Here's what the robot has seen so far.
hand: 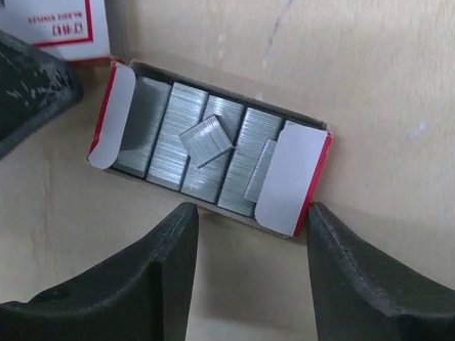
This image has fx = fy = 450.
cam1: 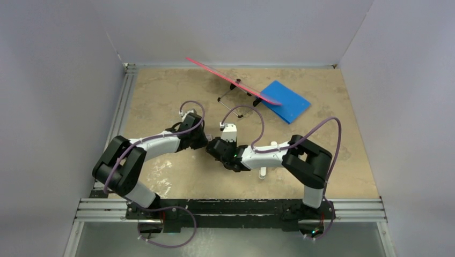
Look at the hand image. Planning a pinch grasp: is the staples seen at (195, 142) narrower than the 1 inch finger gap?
yes
